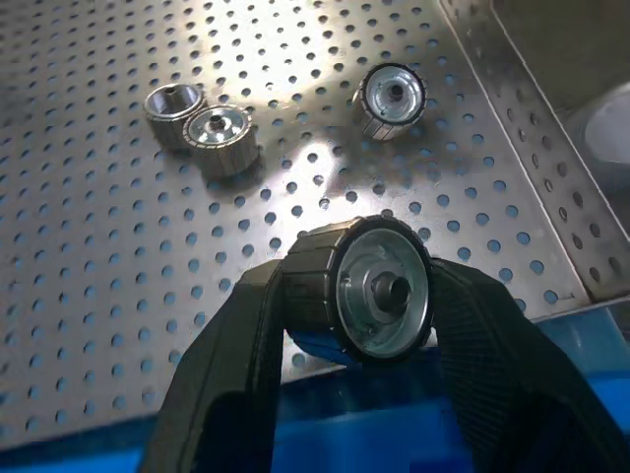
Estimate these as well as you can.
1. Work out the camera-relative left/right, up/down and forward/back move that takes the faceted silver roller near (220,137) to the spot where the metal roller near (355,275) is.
right by 6.1 cm, down by 6.4 cm, back by 10.9 cm
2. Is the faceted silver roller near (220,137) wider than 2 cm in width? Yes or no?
yes
